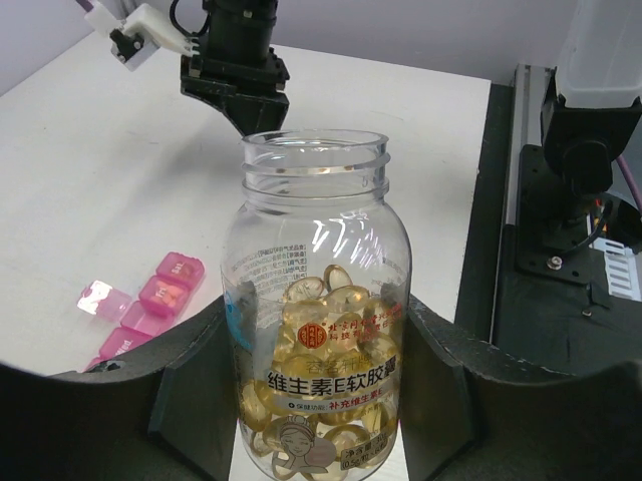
(1) How far away does the point at (x=39, y=141) sit from the point where this was shot?
Solution: 20.5 inches.
(2) Does the point at (x=198, y=464) appear deeper in the image than the point at (x=51, y=246)?
Solution: No.
(3) What is the depth value of the point at (x=258, y=302)?
Solution: 3.8 inches.
